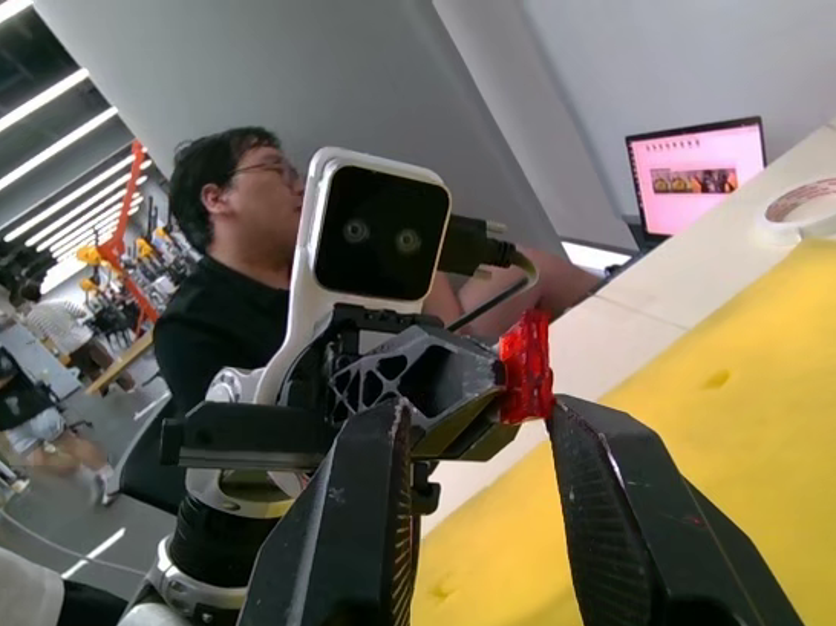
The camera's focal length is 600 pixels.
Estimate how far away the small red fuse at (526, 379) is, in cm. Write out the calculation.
Real size ≈ 1.8 cm
Endpoints: (525, 313), (527, 420)
Size in the image = √((527 − 525)² + (420 − 313)²) = 107 px
Distance = focal length × real size ÷ size in the image = 600 × 1.8 ÷ 107 = 10.1 cm
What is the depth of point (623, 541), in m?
0.066
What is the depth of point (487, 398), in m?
0.105
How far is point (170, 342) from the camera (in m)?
0.889
